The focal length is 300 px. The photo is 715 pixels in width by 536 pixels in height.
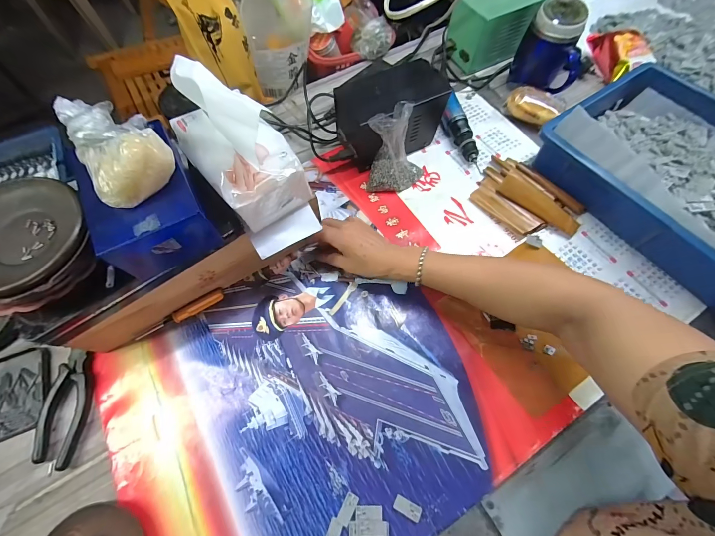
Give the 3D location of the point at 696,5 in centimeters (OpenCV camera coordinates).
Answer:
(86.2, -66.8, 76.4)

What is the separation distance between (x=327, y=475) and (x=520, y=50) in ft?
2.54

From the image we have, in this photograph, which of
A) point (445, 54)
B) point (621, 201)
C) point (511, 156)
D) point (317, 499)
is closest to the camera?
point (317, 499)

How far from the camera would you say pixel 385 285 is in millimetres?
438

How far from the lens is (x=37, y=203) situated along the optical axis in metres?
0.28

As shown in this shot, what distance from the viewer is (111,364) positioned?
39.6cm

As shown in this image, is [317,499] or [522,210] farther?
[522,210]

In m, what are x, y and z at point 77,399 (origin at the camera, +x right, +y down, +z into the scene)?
(-0.349, 0.164, 0.374)

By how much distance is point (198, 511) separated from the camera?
32.9cm

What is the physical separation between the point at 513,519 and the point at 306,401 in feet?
0.83

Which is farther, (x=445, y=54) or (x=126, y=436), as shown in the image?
(x=445, y=54)

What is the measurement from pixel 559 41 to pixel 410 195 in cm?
36.9

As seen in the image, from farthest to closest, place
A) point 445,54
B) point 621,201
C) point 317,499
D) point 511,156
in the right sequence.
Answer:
1. point 445,54
2. point 511,156
3. point 621,201
4. point 317,499

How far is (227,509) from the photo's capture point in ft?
1.08

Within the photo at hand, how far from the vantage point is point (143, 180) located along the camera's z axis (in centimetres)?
26.0

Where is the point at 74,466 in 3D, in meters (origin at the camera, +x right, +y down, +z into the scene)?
(-0.329, 0.232, 0.349)

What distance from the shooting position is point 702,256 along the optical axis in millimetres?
380

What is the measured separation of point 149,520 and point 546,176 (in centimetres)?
72.3

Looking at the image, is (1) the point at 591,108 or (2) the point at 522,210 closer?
(2) the point at 522,210

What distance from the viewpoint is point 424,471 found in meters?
0.34

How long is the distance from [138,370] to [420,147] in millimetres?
555

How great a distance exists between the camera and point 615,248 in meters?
0.46

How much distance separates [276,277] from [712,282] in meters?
0.58
